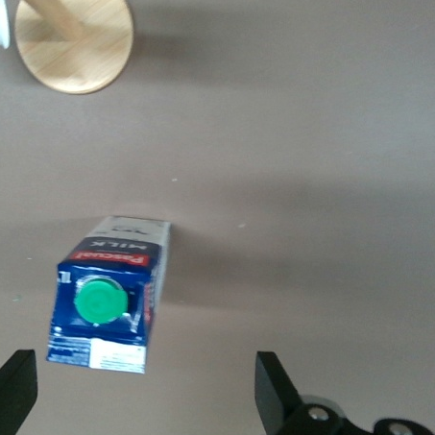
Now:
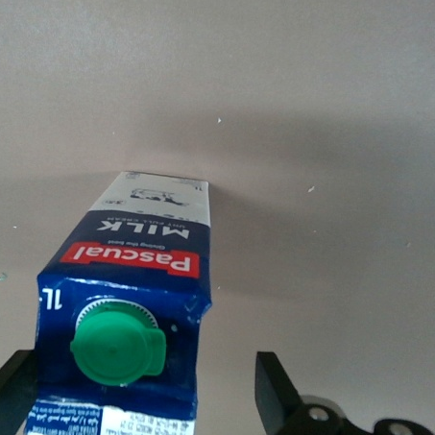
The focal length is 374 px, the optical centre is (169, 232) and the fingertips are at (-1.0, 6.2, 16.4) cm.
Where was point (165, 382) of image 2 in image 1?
[126, 322]
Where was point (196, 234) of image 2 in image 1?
[150, 248]
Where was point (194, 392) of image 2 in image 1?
[144, 331]
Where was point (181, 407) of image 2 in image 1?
[136, 337]
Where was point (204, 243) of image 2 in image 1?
[154, 252]
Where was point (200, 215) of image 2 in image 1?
[155, 239]
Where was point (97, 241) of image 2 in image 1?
[90, 250]
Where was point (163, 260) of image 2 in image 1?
[127, 258]
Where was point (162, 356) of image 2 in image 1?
[124, 306]
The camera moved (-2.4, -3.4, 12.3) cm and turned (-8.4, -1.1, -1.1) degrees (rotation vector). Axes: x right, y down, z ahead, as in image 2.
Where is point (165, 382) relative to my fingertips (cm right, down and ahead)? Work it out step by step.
Match in image 1: (126, 322)
Lens distortion: small
With the camera's turn undone = (126, 322) rotated by (8.4, 1.1, 1.1) degrees = (133, 265)
Shift in y = 265 − 382 = -117 px
Pixels from centre = 265 − 232 = 33 px
Depth = (focal length × move down − pixels from centre × move ahead) / shift = (374 × (-3.4) − 33 × 12.3) / (-117) = (-1271.6 − 405.9) / (-117) = -1677.5 / (-117) = 14.3 cm
Right of the camera = (x − centre x) × depth / focal length = (165 − 169) × 14.3 / 374 = -0.2 cm
Down from the camera = (y − centre y) × depth / focal length = (382 − 232) × 14.3 / 374 = 5.7 cm
Offset = (right, down, depth) − fingertips = (-0.2, 5.7, 14.3) − (-1.0, 6.2, 16.4) = (0.8, -0.5, -2.1) cm
Between the fingers? yes
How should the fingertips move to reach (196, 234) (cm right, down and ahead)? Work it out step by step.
Match in image 1: (150, 248)
Lens distortion: small
With the camera's turn undone = (150, 248) rotated by (8.4, 1.1, 1.1) degrees = (157, 193)
Shift in y = 193 − 234 = -41 px
Pixels from centre = 193 − 232 = -39 px
Depth = (focal length × move down − pixels from centre × move ahead) / shift = (374 × (-3.4) − (-39) × 12.3) / (-41) = (-1271.6 − (-479.7)) / (-41) = -791.9 / (-41) = 19.3 cm
Right of the camera = (x − centre x) × depth / focal length = (196 − 169) × 19.3 / 374 = 1.4 cm
Down from the camera = (y − centre y) × depth / focal length = (234 − 232) × 19.3 / 374 = 0.1 cm
Offset = (right, down, depth) − fingertips = (1.4, 0.1, 19.3) − (-1.0, 6.2, 16.4) = (2.4, -6.1, 2.9) cm
Between the fingers? no
